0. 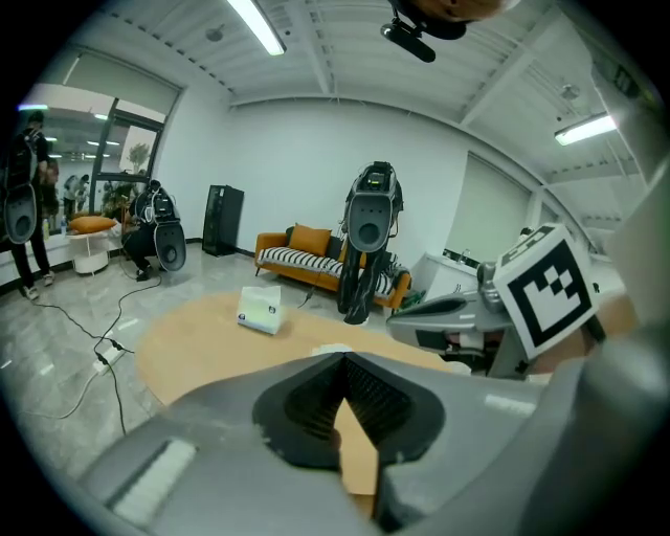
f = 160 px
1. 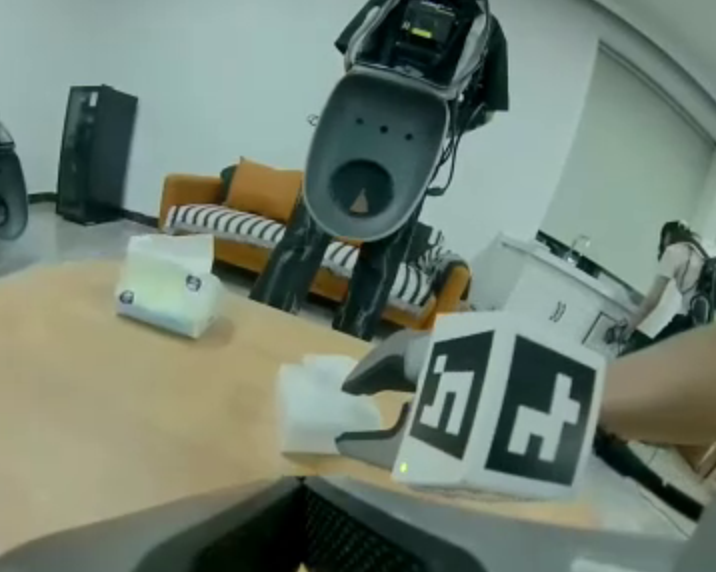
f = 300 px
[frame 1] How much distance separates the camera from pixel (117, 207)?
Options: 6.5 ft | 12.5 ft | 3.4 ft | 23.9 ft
6.5 ft
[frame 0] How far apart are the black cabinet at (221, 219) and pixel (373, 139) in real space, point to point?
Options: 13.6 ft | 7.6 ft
7.6 ft
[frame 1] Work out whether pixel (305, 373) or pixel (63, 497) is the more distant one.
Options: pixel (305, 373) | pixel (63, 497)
pixel (305, 373)
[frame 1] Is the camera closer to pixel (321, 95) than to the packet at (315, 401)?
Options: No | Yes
No
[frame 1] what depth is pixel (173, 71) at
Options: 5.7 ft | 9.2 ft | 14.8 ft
5.7 ft
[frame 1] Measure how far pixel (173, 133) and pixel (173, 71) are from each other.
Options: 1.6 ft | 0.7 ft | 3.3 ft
1.6 ft
